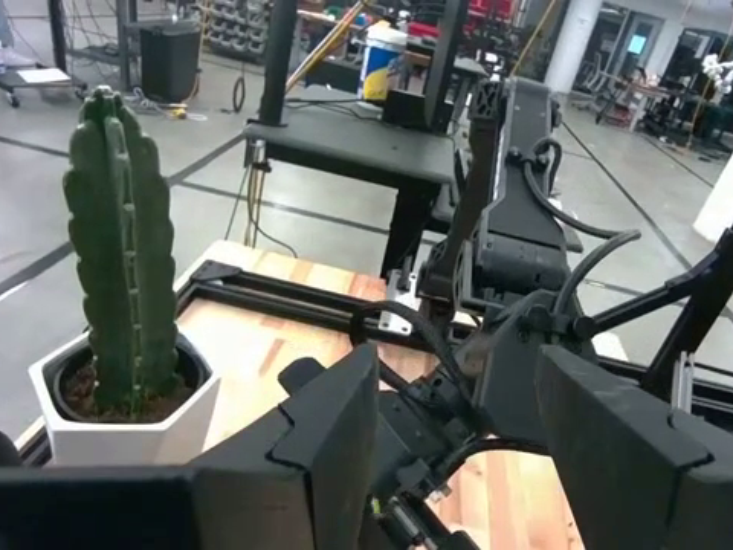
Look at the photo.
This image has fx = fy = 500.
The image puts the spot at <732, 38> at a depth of 4.70 m.
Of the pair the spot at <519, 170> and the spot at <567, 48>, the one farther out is the spot at <567, 48>.
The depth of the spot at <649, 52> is 4.91 m.
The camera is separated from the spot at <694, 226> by 4.09 m.
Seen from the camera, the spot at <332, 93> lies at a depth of 1.41 m.
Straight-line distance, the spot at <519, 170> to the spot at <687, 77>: 6.05 m.
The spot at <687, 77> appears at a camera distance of 4.99 m.
